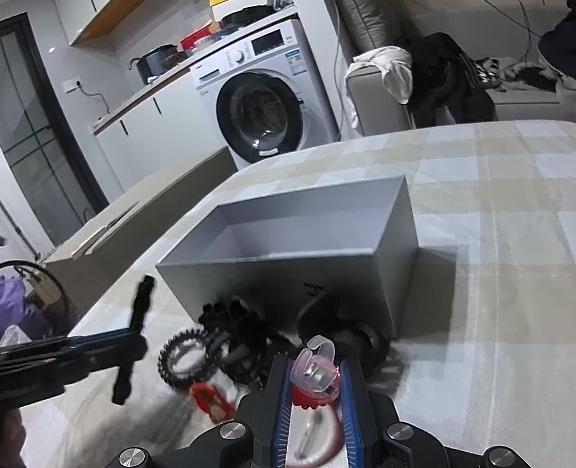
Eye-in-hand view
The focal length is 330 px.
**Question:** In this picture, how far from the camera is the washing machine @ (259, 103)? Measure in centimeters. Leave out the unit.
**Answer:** 155.2

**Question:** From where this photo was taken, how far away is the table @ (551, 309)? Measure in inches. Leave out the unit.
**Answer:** 6.0

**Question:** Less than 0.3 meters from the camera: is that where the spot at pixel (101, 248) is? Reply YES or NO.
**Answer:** NO

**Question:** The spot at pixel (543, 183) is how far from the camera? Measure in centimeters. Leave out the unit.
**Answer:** 26.8

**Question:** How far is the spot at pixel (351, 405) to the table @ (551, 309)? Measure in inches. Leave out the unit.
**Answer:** 6.2

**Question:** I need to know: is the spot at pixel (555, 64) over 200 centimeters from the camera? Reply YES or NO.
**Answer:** NO

